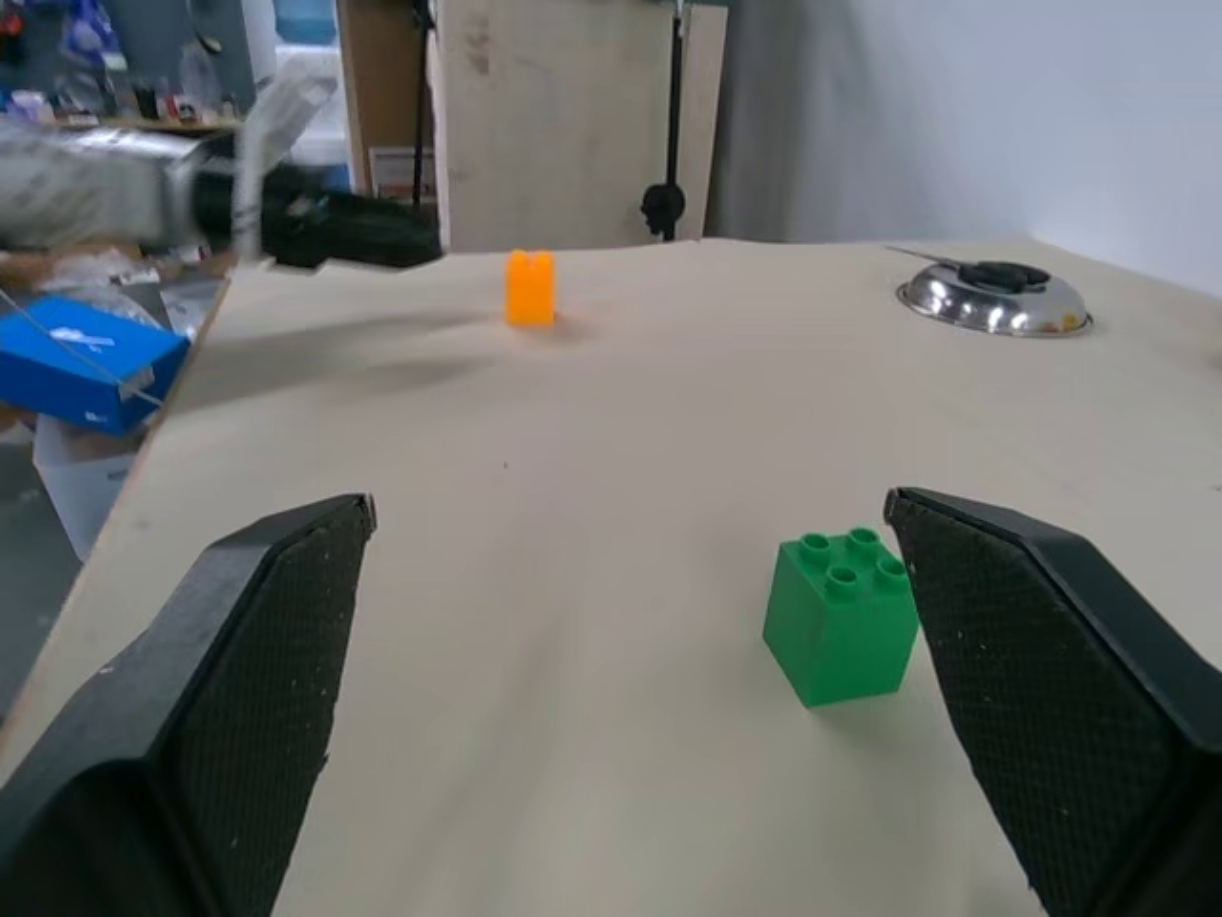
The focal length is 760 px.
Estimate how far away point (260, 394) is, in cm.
40.7
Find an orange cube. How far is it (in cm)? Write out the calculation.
Location: (529, 287)
Edges: (530, 253), (530, 325)
Size in pixels = 325 - 253 = 72 px
Real size ≈ 4.7 cm
Distance = focal length * real size / size in pixels = 760 * 4.7 / 72 = 49.6 cm
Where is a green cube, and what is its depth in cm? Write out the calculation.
Location: (841, 618)
Edges: (823, 535), (854, 698)
Size in pixels = sqrt((854 - 823)^2 + (698 - 535)^2) = 166 px
Real size ≈ 5.1 cm
Distance = focal length * real size / size in pixels = 760 * 5.1 / 166 = 23.3 cm
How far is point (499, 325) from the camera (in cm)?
51.2
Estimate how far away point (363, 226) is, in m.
0.419
